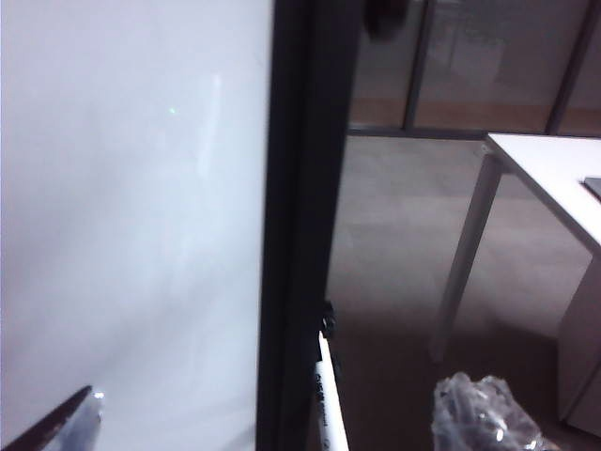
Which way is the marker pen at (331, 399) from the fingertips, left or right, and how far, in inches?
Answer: Looks like 0.9 in right.
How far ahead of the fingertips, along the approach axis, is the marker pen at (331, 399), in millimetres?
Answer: Approx. 119 mm.
